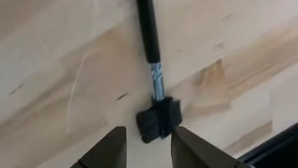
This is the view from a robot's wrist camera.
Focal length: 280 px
sideways and up-down end effector shift to the thin black-handled paintbrush near column 149, row 35: 0.1 cm to the left; 3.8 cm up
the thin black-handled paintbrush near column 149, row 35 forward separation from fingertips along the tool axis: 1.3 cm
